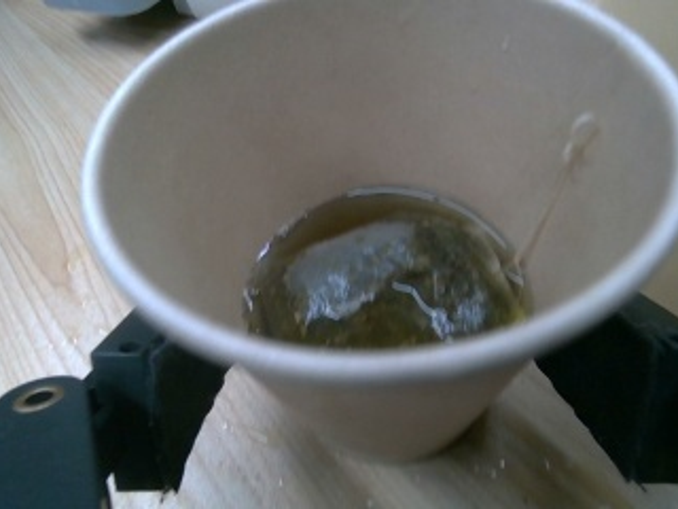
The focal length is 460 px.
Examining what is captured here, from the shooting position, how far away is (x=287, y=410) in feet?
0.396

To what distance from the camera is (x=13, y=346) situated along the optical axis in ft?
0.463

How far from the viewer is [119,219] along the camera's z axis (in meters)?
0.060

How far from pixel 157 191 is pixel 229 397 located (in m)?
0.078

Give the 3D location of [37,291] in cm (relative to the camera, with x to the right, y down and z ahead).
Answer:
(-10.0, 1.2, 15.3)

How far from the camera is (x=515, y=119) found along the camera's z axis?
85mm

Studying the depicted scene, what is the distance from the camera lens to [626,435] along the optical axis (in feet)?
0.234

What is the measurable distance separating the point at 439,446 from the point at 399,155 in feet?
0.217

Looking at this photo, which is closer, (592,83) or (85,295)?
(592,83)

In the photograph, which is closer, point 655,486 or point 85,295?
point 655,486

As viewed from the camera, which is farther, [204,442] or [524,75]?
[204,442]

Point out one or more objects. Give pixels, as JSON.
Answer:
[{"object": "paper cup", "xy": [393, 244]}, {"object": "wet teabag", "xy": [382, 281]}]

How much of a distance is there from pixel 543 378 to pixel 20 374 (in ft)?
0.485

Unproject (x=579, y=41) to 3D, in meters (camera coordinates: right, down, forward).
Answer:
(0.035, -0.031, 0.067)

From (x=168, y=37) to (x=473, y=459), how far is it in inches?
9.59

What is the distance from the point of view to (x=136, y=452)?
0.069 m

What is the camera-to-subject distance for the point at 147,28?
0.821 ft

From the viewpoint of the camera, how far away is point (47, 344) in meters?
0.140
